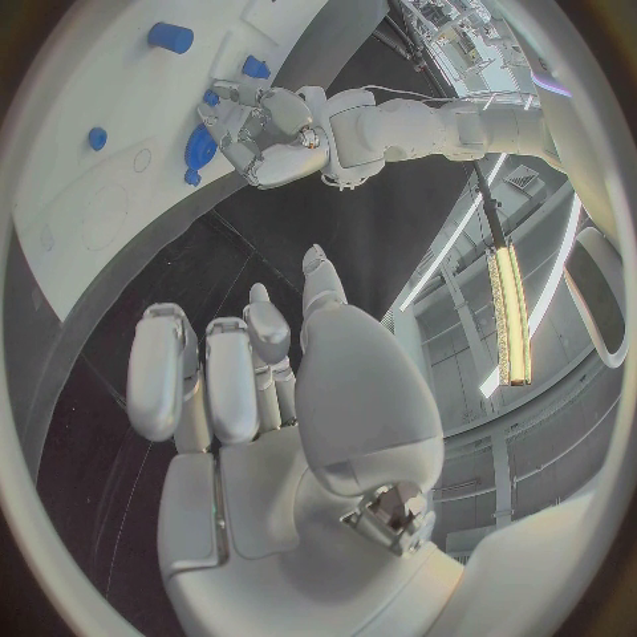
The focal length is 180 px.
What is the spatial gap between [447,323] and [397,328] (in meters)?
1.122

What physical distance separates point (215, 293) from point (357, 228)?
0.841 m

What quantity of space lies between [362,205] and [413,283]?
7.503ft

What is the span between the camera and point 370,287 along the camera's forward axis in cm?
121.0

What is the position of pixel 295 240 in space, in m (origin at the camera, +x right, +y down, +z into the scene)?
(-0.098, -0.375, 1.045)

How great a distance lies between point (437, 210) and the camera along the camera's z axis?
913 mm

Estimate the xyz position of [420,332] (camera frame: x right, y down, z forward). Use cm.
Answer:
(169.0, 17.7, 249.6)

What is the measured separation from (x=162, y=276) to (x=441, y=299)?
121.49 inches

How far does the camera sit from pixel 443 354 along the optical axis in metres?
2.121

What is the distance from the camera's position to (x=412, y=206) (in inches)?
35.81

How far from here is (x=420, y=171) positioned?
0.803 metres

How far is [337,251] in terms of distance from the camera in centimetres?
107.5

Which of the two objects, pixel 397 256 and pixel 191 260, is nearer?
pixel 191 260

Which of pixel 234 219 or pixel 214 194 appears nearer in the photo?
pixel 214 194

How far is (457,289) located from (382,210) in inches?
66.13

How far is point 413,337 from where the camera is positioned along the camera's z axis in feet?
7.130

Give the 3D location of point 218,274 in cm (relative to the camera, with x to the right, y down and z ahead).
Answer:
(-50.0, -19.0, 87.9)

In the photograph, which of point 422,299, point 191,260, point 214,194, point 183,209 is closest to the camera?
point 183,209

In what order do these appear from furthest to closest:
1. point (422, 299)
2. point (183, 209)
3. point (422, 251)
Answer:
point (422, 299), point (422, 251), point (183, 209)

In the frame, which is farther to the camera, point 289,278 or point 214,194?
point 289,278

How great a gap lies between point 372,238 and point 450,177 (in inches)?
25.39

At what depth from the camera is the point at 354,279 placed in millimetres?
1178

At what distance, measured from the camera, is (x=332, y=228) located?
1.001 m
